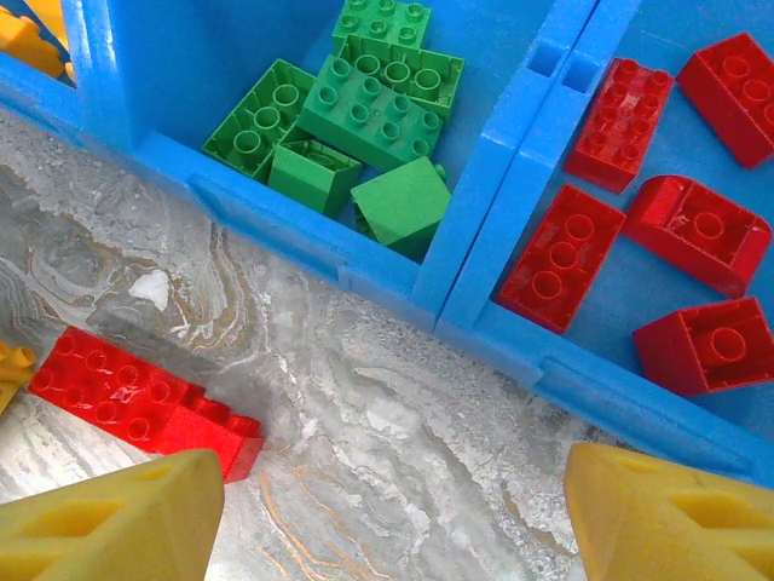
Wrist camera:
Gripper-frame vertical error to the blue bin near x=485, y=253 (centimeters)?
Move 2.0cm up.

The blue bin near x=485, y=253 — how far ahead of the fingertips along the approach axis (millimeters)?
The blue bin near x=485, y=253 is 68mm ahead.

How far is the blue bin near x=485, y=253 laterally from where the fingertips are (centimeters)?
From here, 2.9cm to the right.

